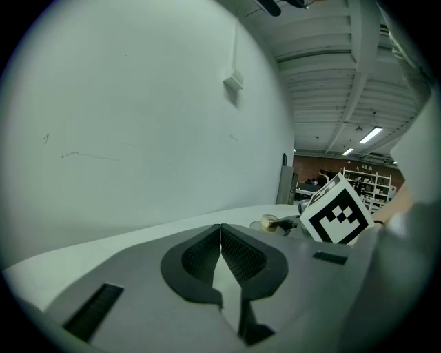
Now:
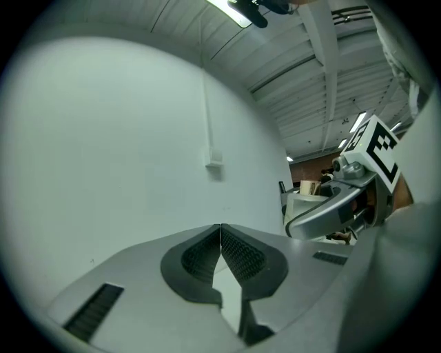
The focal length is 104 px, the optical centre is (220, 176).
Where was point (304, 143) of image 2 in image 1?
[312, 136]
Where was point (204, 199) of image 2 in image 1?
[214, 111]
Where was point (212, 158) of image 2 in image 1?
[233, 74]
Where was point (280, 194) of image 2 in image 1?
[281, 166]
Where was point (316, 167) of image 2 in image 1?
[315, 165]
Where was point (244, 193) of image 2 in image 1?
[254, 137]
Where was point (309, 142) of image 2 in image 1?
[317, 138]
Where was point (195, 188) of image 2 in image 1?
[207, 94]
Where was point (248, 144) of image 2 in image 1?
[266, 97]
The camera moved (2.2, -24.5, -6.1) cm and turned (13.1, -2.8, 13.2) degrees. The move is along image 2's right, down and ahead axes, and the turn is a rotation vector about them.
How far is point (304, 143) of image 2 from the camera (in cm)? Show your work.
Match in image 1: (312, 136)
Lens distortion: too large to triangulate
Estimated depth ~ 316.0 cm
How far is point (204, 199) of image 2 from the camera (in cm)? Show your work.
Match in image 1: (214, 111)
Lens distortion: too large to triangulate
Estimated depth ~ 44.5 cm
